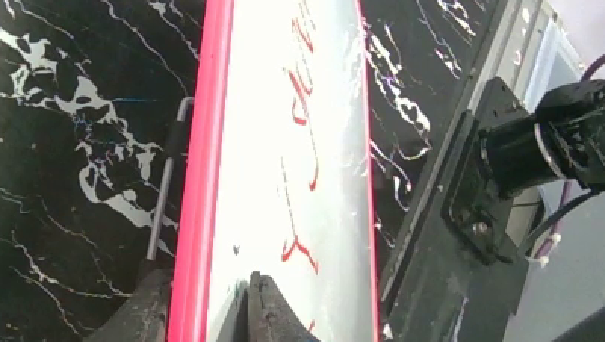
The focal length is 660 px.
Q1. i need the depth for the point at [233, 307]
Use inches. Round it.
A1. 5 inches

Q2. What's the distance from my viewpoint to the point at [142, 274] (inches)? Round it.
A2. 14 inches

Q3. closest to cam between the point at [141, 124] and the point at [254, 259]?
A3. The point at [254, 259]

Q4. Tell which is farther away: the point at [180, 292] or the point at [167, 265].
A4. The point at [167, 265]

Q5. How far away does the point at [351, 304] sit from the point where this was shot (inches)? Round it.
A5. 11 inches

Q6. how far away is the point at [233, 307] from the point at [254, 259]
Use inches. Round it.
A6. 1 inch

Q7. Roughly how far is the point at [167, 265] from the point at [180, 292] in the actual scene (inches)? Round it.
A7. 10 inches

